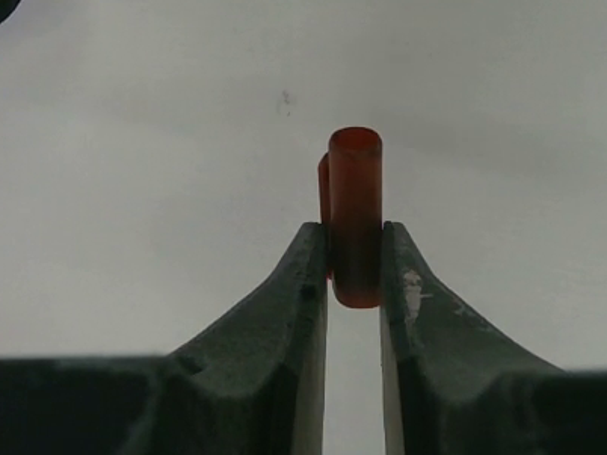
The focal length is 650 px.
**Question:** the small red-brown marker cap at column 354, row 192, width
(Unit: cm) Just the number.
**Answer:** 1.3

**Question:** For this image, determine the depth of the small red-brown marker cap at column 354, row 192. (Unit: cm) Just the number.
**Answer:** 13.4

